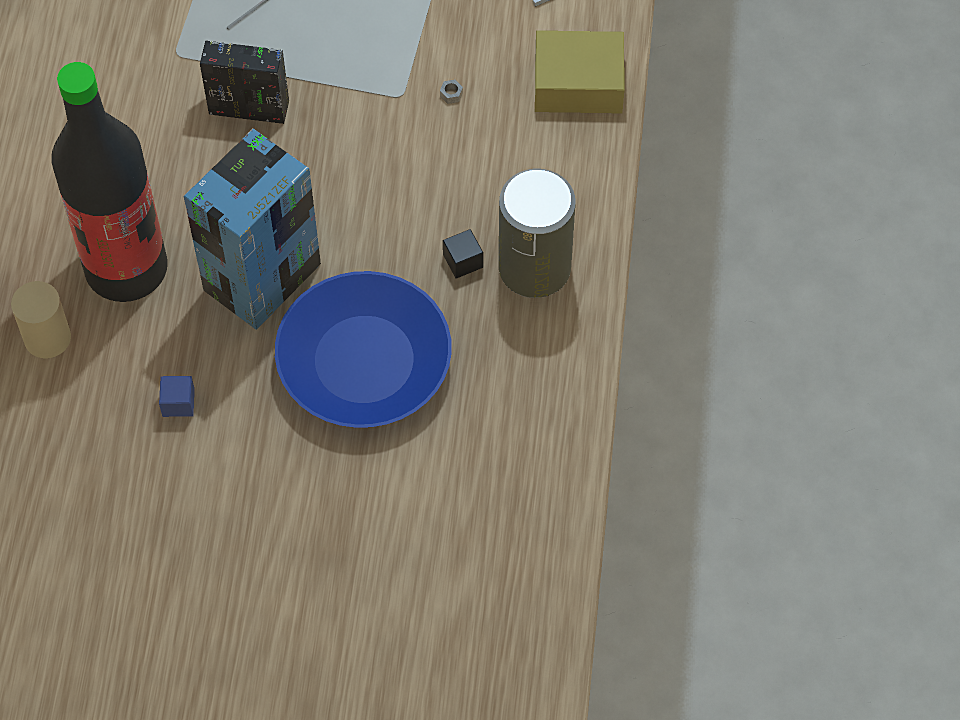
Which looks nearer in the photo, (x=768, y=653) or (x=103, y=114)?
(x=103, y=114)

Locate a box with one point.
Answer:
[579,71]

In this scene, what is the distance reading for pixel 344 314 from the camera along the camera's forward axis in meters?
2.138

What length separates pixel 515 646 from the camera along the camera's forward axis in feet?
6.556

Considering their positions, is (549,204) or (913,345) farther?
(913,345)

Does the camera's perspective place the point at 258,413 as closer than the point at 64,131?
No

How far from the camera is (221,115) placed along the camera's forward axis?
2242 millimetres

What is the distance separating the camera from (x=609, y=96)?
2.219 metres

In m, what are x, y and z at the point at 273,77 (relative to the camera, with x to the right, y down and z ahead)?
(-0.188, -0.257, 2.172)

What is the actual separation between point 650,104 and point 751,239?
24.6 centimetres

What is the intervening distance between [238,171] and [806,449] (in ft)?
3.844

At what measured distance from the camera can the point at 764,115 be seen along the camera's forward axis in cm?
321.3

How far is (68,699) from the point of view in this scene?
1.977m

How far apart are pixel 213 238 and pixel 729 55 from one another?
4.537ft

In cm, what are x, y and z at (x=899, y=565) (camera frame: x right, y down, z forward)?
(51.2, 25.1, 291.0)

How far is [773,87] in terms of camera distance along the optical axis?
10.611 ft

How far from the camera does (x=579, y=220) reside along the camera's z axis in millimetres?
2191

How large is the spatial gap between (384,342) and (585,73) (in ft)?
1.062
